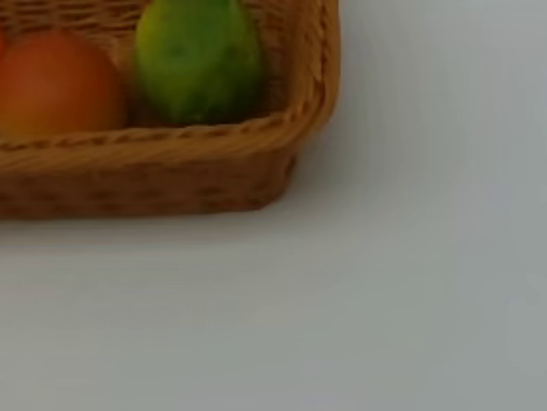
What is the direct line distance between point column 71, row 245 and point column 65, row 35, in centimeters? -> Around 10.3 cm.
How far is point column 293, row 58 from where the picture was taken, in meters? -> It's roughly 0.575 m from the lens.
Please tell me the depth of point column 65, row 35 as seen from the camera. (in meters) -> It's roughly 0.568 m from the lens.
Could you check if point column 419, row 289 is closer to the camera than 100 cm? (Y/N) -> Y.
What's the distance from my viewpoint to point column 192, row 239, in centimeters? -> Approximately 54.0 cm.
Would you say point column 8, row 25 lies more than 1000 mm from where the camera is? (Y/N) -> N.
